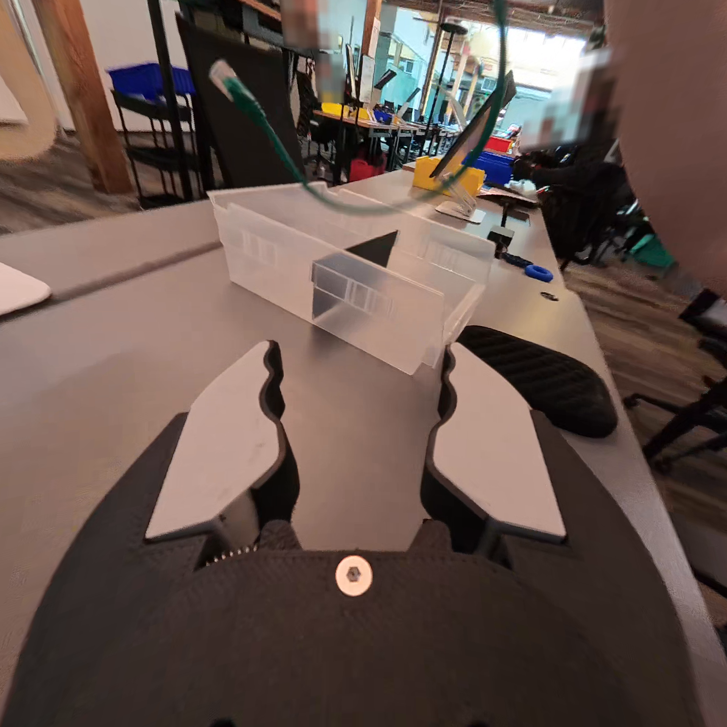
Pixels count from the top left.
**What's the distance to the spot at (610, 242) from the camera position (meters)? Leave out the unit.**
4.046

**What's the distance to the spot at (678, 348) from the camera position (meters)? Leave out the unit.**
2.235

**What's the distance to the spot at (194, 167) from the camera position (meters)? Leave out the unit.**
2.047

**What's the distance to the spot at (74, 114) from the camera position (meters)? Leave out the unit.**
2.075

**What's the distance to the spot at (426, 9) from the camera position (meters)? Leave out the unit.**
4.874

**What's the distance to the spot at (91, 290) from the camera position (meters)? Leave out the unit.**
0.328

